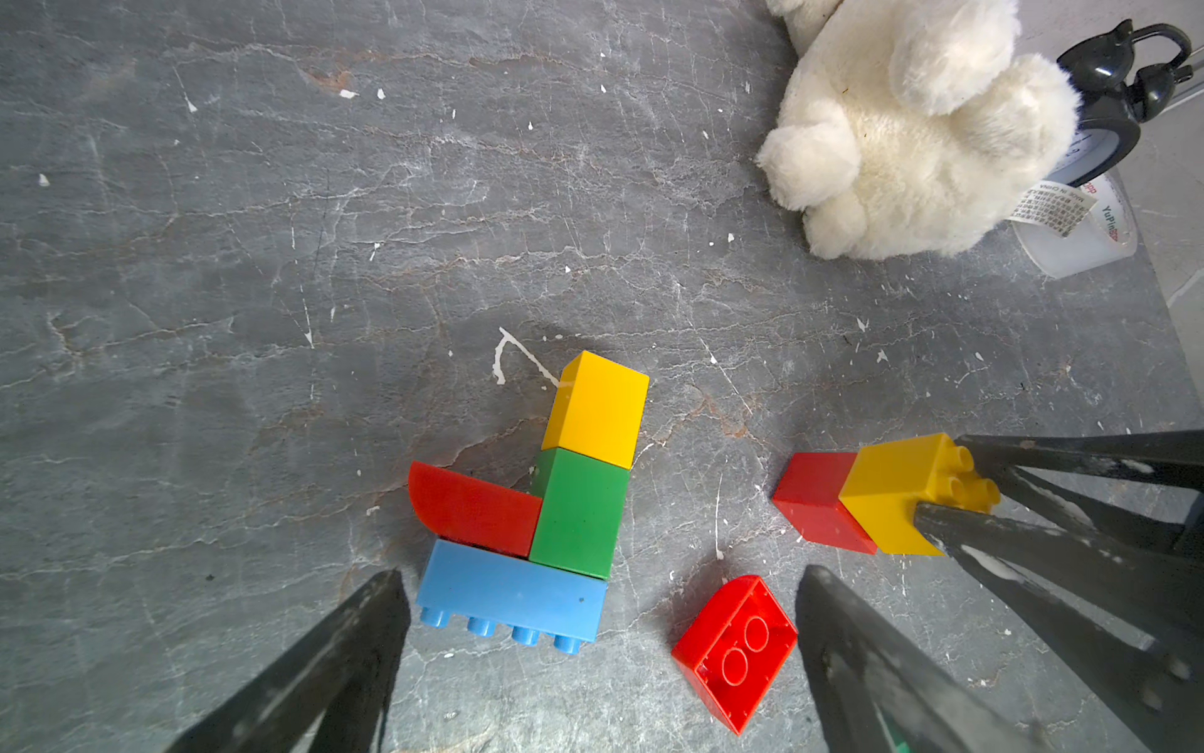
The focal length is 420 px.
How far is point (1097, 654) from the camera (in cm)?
13.3
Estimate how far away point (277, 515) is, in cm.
15.2
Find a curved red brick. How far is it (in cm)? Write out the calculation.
Position in the image: (469, 506)
Edge pixels: (409, 494), (535, 530)
Size in pixels = sqrt((535 - 409)**2 + (530 - 494)**2) = 131 px
Real size ~ 4.4 cm
Distance = focal length * real size / size in pixels = 420 * 4.4 / 131 = 14.1 cm
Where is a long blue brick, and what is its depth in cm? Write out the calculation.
Position in the image: (515, 590)
Edge pixels: (423, 579), (599, 623)
Size in pixels = sqrt((599 - 423)**2 + (623 - 579)**2) = 181 px
Real size ~ 6.3 cm
Distance = focal length * real size / size in pixels = 420 * 6.3 / 181 = 14.6 cm
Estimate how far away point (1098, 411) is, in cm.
37.4
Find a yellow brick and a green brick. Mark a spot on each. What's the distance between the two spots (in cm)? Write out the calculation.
Yellow brick: pixel (599, 406), depth ~ 17.1 cm
Green brick: pixel (577, 515), depth ~ 15.9 cm
Offset across the image ~ 3.8 cm
Depth offset = 17.1 - 15.9 = 1.2 cm
Distance = sqrt(offset across the image**2 + depth offset**2) = sqrt(3.8**2 + 1.2**2) = 4.0 cm
